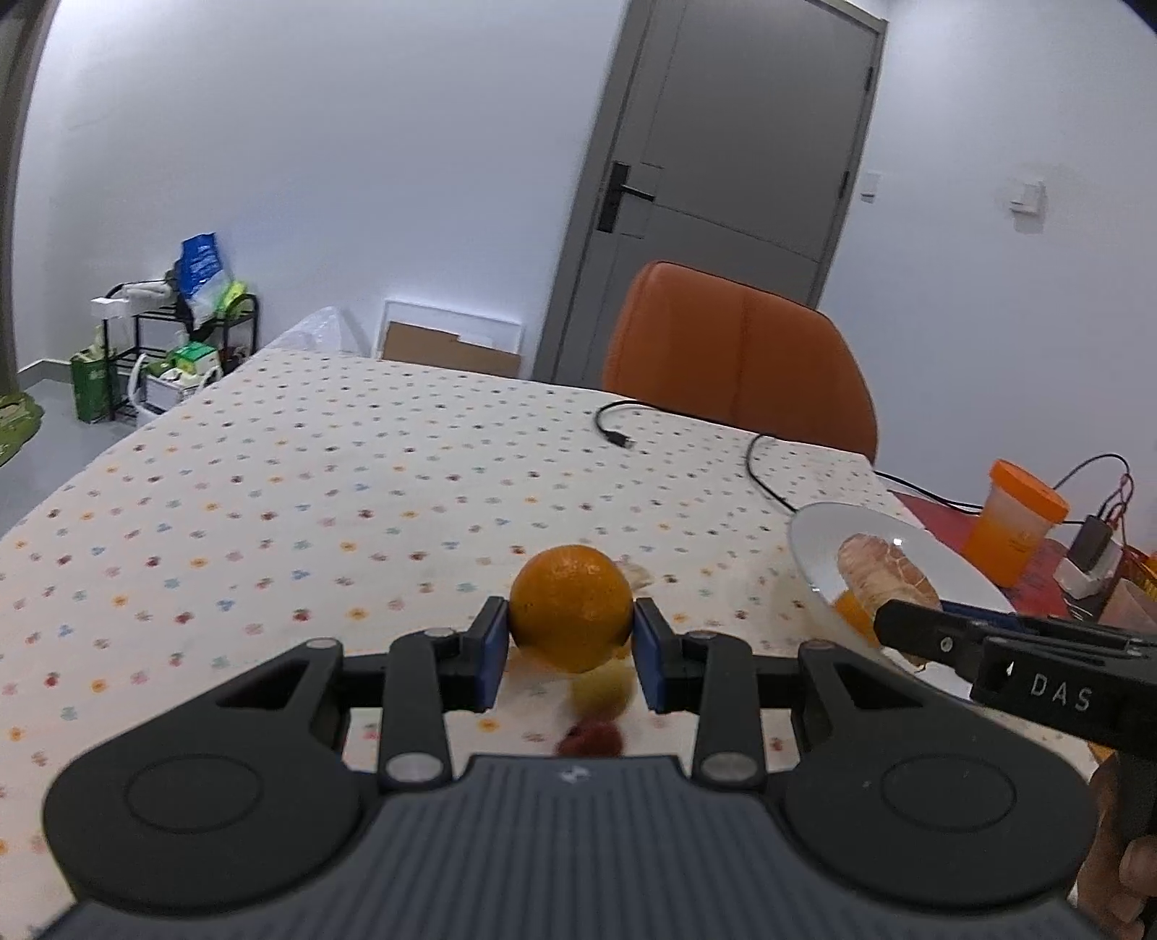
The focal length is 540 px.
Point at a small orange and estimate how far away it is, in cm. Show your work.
Position in the image: (572, 605)
Opposite edges: (517, 574), (626, 638)
Size in the image = sqrt((626 - 517)**2 + (638 - 574)**2) = 126 px
Actual size ~ 3.4 cm
Depth = focal length * actual size / size in the image = 540 * 3.4 / 126 = 14.6 cm
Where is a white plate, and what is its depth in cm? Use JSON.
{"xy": [817, 530], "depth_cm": 33.7}
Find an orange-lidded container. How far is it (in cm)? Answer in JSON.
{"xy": [1022, 507], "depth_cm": 37.9}
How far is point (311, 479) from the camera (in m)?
0.300
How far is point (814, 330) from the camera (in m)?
0.726
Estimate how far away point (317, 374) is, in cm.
44.5
